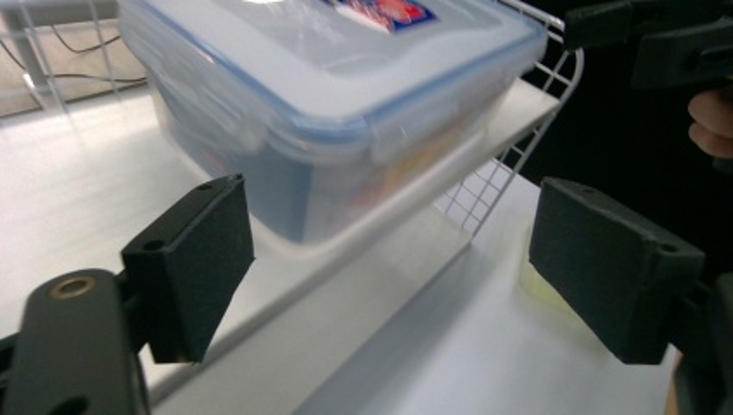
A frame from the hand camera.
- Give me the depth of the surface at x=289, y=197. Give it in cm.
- 14.1 centimetres.
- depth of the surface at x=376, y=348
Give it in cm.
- 34.4 centimetres.
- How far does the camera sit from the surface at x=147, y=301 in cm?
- 7.0 centimetres.
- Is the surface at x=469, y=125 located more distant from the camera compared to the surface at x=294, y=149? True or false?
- True.
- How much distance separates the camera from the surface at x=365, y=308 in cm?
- 35.3 centimetres.
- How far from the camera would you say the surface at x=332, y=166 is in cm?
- 12.3 centimetres.
